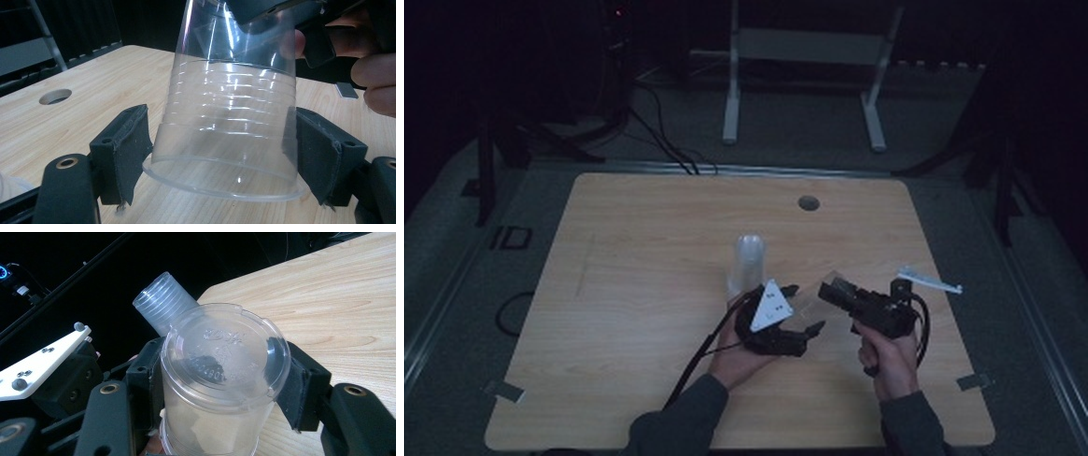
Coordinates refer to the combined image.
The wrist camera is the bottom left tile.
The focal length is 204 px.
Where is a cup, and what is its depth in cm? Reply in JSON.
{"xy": [224, 367], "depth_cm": 8.7}
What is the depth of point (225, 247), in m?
1.433
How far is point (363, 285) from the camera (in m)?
0.278
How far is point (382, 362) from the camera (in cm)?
19.5
